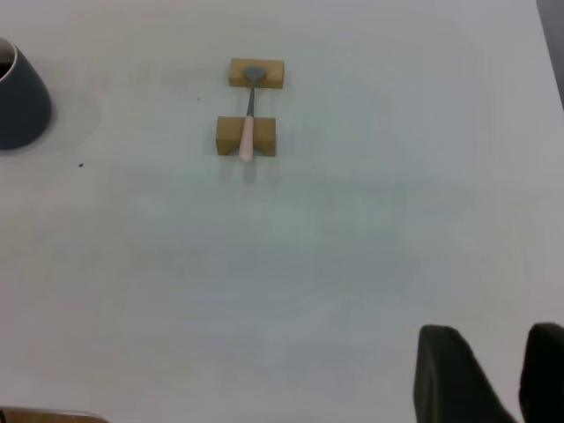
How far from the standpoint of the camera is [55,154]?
56.9cm

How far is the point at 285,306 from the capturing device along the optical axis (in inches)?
19.49

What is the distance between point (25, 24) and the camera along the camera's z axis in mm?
662

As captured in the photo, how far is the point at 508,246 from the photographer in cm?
53.3

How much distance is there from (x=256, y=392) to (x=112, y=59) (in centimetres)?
42.0

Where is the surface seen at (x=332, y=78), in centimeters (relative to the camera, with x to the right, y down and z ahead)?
(6.6, -16.2, 63.6)

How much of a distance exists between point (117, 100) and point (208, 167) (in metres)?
0.140

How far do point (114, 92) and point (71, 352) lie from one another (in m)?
0.297

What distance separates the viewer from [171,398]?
0.452 metres

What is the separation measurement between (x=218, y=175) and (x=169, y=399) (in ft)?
0.746

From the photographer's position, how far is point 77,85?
61.6 centimetres

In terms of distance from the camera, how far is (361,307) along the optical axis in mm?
497

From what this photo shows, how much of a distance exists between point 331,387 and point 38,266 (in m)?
0.292

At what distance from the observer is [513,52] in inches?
26.25

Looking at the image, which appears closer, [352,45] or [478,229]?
[478,229]

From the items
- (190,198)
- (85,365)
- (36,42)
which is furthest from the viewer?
(36,42)

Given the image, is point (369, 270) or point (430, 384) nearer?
point (430, 384)

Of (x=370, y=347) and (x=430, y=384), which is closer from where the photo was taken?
(x=430, y=384)

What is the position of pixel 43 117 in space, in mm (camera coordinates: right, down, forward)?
(-248, -105, 575)

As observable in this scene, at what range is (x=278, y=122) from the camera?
0.601m

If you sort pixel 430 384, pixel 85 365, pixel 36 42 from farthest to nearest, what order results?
pixel 36 42, pixel 85 365, pixel 430 384

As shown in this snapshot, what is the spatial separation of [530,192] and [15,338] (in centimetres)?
51.9

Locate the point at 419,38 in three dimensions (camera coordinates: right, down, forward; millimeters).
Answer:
(177, -222, 674)
